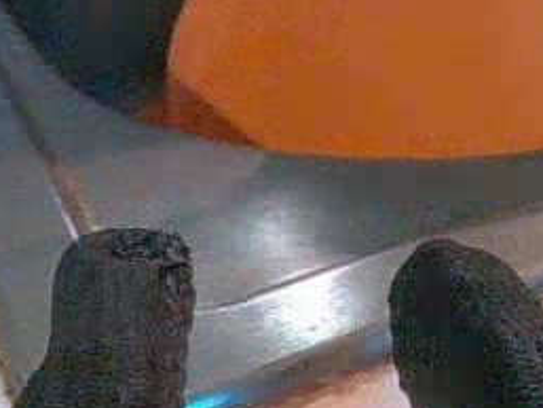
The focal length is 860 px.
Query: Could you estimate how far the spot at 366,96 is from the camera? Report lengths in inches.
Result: approximately 12.8 inches
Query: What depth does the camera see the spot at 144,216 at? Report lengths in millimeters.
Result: approximately 185 millimeters
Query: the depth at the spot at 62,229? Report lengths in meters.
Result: approximately 0.182 meters
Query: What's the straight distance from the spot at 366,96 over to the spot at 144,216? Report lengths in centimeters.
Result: approximately 16.0 centimeters
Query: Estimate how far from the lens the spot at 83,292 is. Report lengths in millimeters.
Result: approximately 87 millimeters
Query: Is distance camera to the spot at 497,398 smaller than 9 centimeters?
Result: yes
